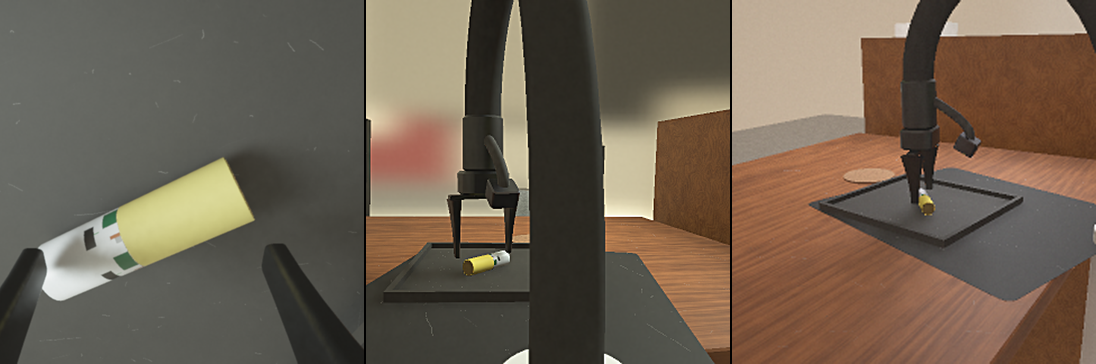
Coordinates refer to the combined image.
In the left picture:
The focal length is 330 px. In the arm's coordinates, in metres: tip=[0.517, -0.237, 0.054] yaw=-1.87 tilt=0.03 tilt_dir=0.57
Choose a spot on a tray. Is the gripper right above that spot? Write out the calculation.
Tray: pixel (126, 126)
Spot straight below the gripper: (153, 256)
Gap right in the image ≈ -0.008 m
Gap up in the image ≈ 0.035 m
Image right, in the arm's axes = (cos(yaw), sin(yaw)) = (cos(-1.87), sin(-1.87)) = (-0.295, -0.956)
Image up, in the arm's axes = (-sin(yaw), cos(yaw)) = (0.956, -0.295)
Move = gap right × image right + gap up × image up = -0.008 × (-0.295, -0.956) + 0.035 × (0.956, -0.295) = (0.036, -0.003) m
Target = tip + move = (0.517, -0.237) + (0.036, -0.003) = (0.553, -0.240) m
Distance to move = √(0.036² + (-0.003)²) = 0.036 m
Lined up (within 0.02 m)? 0.036 ≥ 0.02, so no
